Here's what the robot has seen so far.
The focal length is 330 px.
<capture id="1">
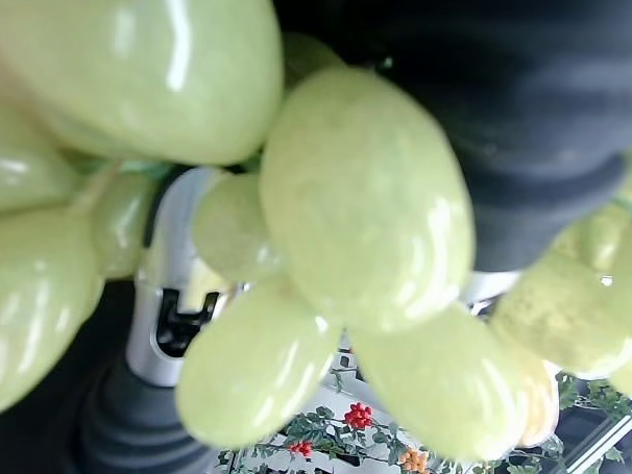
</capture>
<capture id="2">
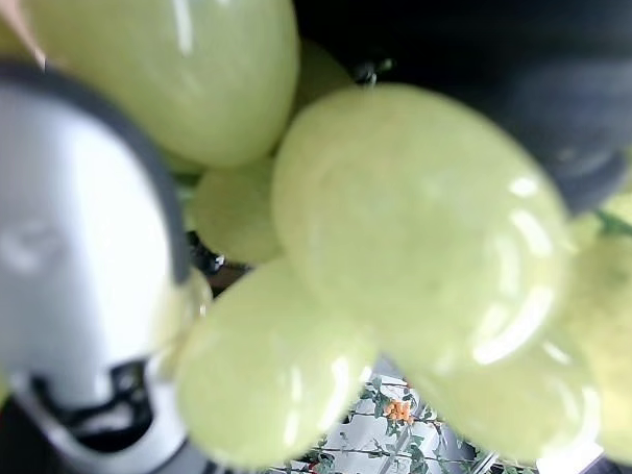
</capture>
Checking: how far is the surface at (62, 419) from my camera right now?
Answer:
2.4 inches.
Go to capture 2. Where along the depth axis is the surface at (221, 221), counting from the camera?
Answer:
2.7 inches.
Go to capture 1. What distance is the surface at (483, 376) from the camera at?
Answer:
2.3 inches.
